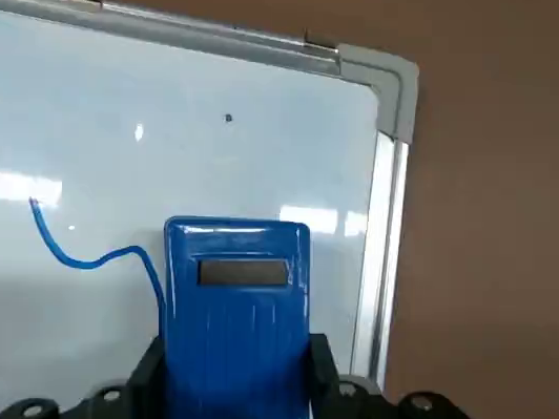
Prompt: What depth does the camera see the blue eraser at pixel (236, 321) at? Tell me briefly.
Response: About 13.6 centimetres.

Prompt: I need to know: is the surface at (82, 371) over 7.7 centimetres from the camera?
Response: Yes

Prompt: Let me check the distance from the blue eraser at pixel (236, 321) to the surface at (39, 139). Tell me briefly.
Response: About 13.1 centimetres apart.

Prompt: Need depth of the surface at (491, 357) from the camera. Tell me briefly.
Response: Approximately 21.5 centimetres.

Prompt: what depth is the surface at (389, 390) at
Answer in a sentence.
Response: I'd estimate 20.5 centimetres.

